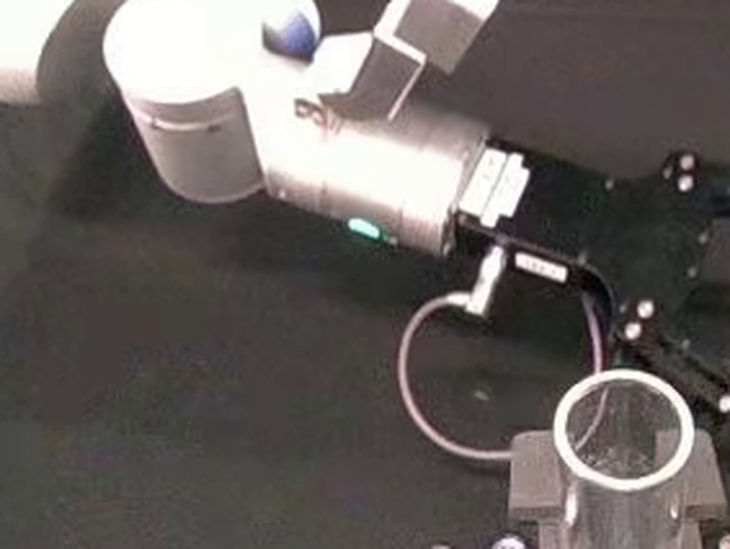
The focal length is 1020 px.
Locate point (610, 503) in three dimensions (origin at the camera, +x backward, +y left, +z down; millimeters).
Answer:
(-137, -33, 31)

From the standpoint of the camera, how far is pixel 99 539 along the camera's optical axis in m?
0.435

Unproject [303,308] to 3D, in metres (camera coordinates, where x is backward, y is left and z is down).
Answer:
(-0.524, 0.029, 0.015)

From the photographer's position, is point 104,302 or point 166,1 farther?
point 104,302

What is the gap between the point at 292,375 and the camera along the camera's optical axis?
49.2 centimetres

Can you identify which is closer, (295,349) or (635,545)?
(635,545)

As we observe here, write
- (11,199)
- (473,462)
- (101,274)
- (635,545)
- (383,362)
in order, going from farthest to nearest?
(11,199) > (101,274) > (383,362) > (473,462) > (635,545)

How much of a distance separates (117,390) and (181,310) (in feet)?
0.174

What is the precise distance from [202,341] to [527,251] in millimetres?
184

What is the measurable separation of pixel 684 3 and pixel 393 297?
1.303 feet

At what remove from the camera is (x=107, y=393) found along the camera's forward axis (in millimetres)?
488

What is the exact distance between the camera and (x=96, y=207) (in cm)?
58.0

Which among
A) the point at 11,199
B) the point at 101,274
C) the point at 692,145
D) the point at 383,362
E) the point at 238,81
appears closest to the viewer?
the point at 238,81

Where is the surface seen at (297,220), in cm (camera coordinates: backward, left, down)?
(-57.2, 3.5, -3.1)

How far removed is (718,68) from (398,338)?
1.130ft

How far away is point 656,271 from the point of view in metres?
0.379

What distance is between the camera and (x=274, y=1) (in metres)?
0.430

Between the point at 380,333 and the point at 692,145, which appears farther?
the point at 692,145

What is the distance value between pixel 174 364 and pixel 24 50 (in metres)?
0.158

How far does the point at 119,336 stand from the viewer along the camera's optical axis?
0.512 m

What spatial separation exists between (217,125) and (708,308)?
10.74 inches

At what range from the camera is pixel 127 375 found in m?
0.495

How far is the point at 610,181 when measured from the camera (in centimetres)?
39.9
